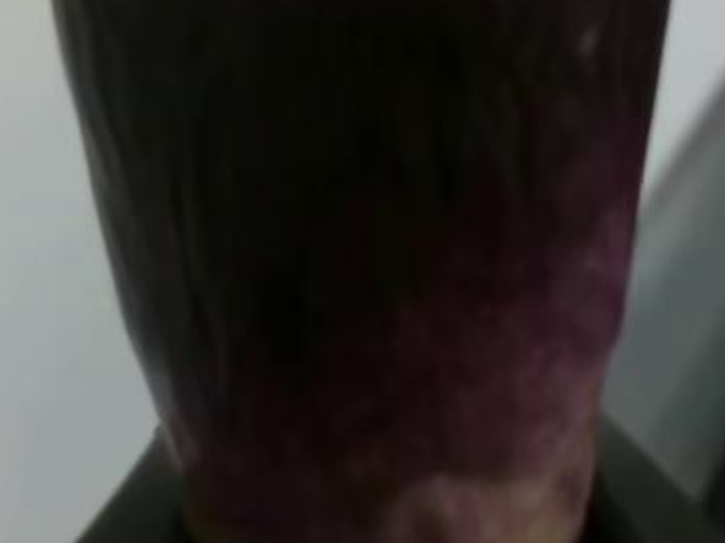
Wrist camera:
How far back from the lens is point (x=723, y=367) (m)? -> 0.494
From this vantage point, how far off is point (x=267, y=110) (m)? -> 0.069
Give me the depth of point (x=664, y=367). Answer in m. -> 0.486
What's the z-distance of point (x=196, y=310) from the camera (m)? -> 0.078
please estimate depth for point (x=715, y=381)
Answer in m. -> 0.494
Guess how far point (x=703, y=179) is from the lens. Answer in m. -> 0.475
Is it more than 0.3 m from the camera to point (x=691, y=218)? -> yep
